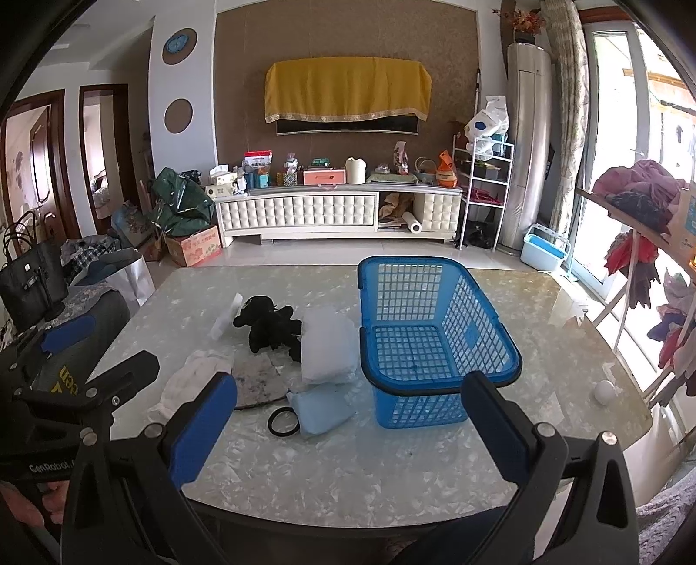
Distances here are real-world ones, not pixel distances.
How much distance lies between pixel <274, 116> and pixel <546, 222>, point to point?
Roughly 2.15m in a straight line.
If you measured straight from the table at pixel <392, 478> to pixel <446, 125> with a ruler, what would you get?
Best guess: 2.03m.
Where in the image do you see a blue basket, and how far from the camera (in m)?
<435, 343>, 0.42m
Estimate depth: pixel <506, 153>.
It's 1.35m away.
